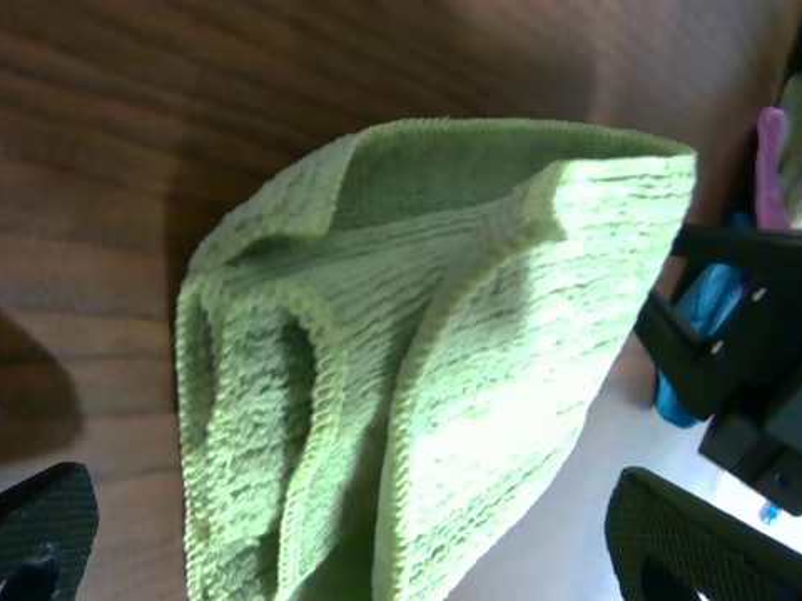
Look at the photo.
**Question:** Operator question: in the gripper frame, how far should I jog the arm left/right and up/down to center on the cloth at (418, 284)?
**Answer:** 1.4 centimetres to the right, 3.1 centimetres up

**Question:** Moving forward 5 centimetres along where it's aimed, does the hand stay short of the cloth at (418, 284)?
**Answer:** nope

